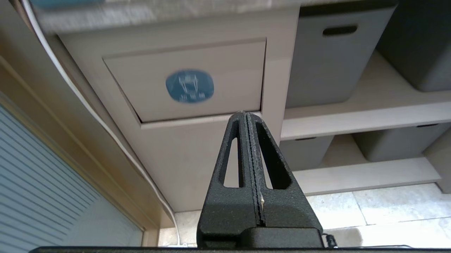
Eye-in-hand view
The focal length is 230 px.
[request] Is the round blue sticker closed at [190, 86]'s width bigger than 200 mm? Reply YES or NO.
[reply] NO
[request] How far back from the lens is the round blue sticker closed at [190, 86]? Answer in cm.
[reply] around 47.1 cm
